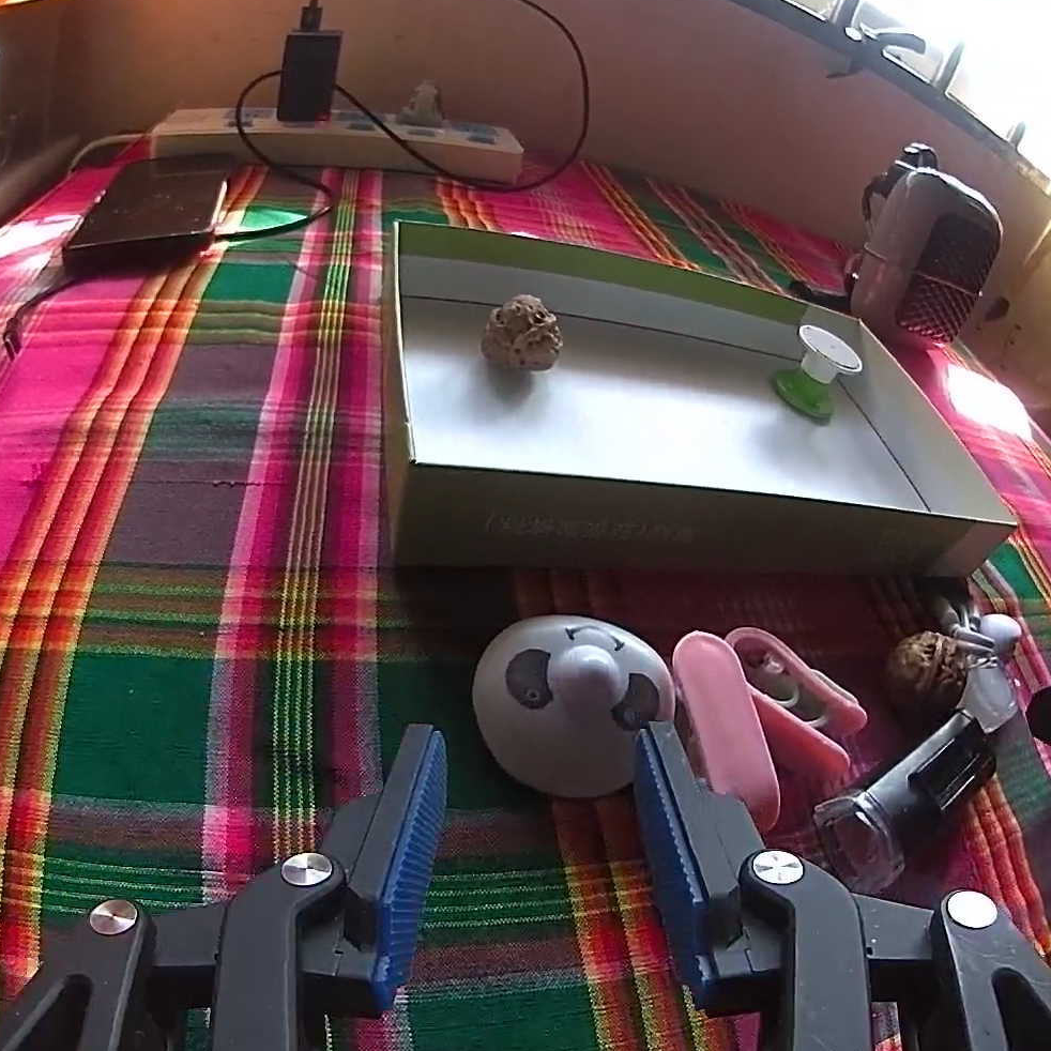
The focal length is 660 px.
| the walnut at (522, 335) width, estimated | 3 cm. |
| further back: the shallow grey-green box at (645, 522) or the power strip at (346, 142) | The power strip. |
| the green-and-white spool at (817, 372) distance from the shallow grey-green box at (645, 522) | 17 cm. |
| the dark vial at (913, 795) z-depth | 14 cm. |
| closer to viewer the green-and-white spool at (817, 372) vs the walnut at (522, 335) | The walnut. |
